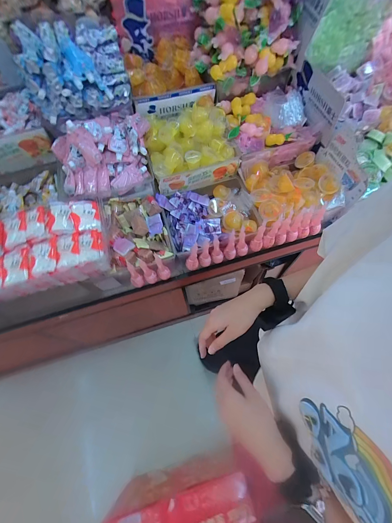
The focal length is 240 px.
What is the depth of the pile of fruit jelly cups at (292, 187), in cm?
84.7
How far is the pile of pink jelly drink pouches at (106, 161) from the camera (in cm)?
74.7
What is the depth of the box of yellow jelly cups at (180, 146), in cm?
81.9
